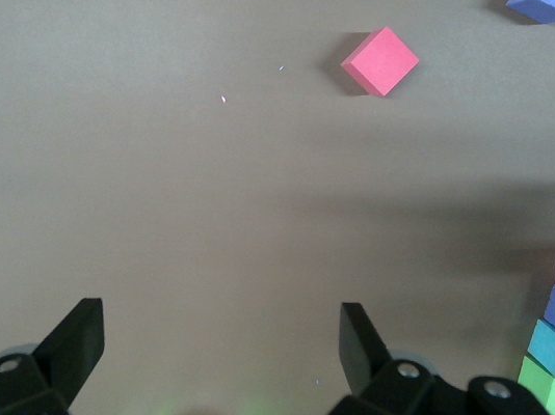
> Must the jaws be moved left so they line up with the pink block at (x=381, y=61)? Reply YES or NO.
NO
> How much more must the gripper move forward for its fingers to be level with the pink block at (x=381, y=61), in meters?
0.344
